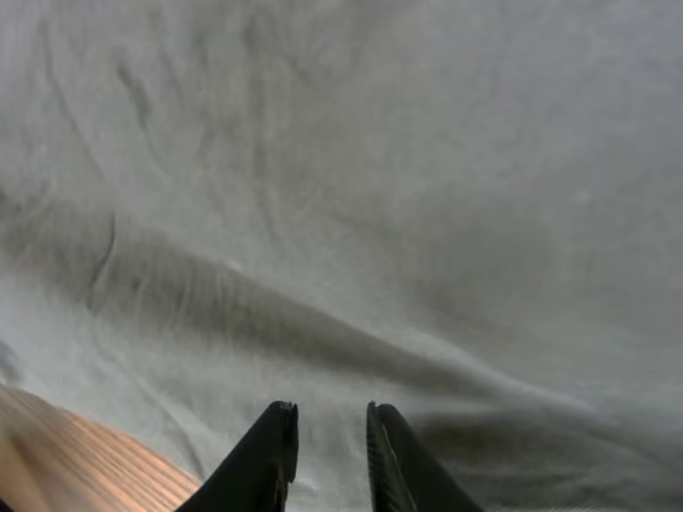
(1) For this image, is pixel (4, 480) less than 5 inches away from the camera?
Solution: No.
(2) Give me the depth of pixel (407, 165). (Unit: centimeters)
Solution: 11.6 centimeters.
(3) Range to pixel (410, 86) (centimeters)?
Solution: 11.0 centimeters.
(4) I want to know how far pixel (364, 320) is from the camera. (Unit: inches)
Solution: 5.3 inches.
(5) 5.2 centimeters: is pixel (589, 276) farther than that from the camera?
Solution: Yes.
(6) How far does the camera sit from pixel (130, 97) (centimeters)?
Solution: 15.5 centimeters.
